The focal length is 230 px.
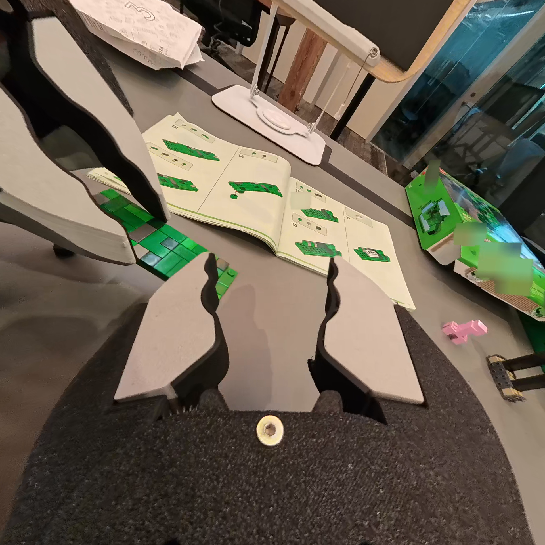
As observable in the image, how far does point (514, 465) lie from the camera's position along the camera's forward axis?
228 mm

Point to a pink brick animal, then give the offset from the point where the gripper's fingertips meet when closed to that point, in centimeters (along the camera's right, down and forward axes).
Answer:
(463,330), offset (24.2, 8.3, 14.7)

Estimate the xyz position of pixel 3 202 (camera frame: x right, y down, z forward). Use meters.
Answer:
(-0.090, -0.023, 0.076)

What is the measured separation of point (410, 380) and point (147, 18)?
0.560 m

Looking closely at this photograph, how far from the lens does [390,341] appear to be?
0.243ft

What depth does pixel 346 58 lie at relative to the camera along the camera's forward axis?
284.8 centimetres

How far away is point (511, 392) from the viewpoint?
0.898 feet

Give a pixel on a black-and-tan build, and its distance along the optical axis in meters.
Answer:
[507, 377], 0.282 meters

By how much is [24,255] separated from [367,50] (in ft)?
1.541

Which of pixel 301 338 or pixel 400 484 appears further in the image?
pixel 301 338

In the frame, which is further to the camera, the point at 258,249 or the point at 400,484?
the point at 258,249

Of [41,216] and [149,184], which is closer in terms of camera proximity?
[41,216]

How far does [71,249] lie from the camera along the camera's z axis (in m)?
0.100

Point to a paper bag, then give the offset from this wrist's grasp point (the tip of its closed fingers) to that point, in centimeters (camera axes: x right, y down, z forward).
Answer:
(141, 29), offset (-18.9, -34.2, 18.8)

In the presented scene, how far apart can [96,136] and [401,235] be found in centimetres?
45.2

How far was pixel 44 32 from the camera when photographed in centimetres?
9.1

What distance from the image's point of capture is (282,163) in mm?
335

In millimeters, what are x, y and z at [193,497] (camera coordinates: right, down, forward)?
(-14, 40, 41)

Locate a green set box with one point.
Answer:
[471,236]

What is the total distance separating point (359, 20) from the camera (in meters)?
0.326

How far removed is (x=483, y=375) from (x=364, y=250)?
8.41 inches
